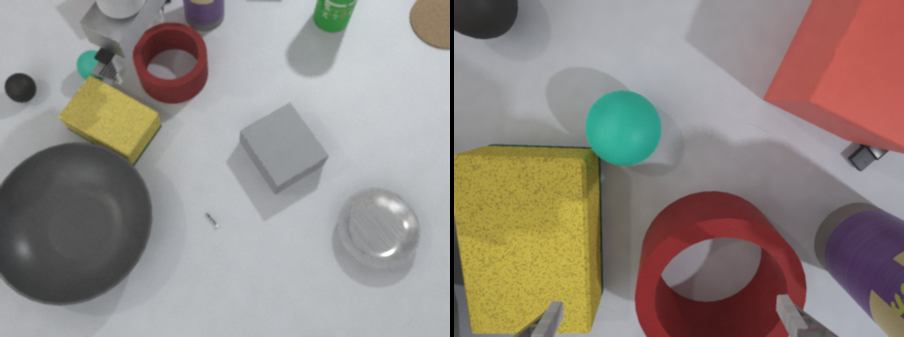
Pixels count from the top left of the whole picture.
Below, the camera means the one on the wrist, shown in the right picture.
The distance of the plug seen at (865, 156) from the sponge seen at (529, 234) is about 212 mm.
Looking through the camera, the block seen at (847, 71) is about 128 mm away.
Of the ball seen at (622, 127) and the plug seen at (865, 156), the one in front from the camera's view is the ball.
